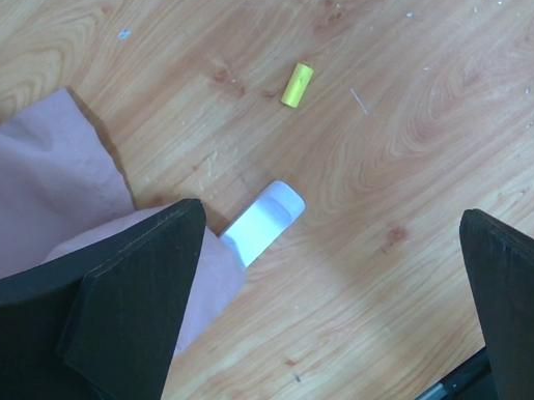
**Question:** Which way, and how far, should the hand shift sideways to be centered on the cloth at pixel [7, 195]? Tell me briefly.
**Answer:** Approximately 22.7 cm left.

